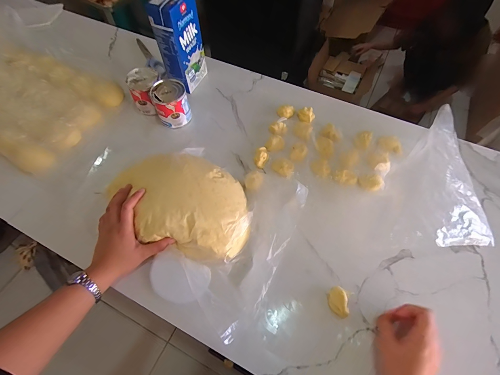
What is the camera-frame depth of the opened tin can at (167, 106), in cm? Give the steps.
Edge pixels: (162, 79), (181, 127)
Actual size across the line of sight ≈ 11.5 cm
Size in the image = sqrt((181 - 162)^2 + (127 - 79)^2) = 52 px
Focal length ≈ 260 px
Distance from the camera = focal length * actual size / size in the image = 260 * 11.5 / 52 = 57.5 cm
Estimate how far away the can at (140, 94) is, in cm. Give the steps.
Edge pixels: (145, 67), (145, 115)
Actual size across the line of sight ≈ 10.7 cm
Size in the image = 115 - 67 = 48 px
Distance from the camera = focal length * actual size / size in the image = 260 * 10.7 / 48 = 58.0 cm
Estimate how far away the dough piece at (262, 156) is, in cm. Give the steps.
Edge pixels: (263, 146), (259, 168)
Actual size across the line of sight ≈ 4.7 cm
Size in the image = sqrt((263 - 259)^2 + (168 - 146)^2) = 22 px
Distance from the camera = focal length * actual size / size in the image = 260 * 4.7 / 22 = 55.5 cm
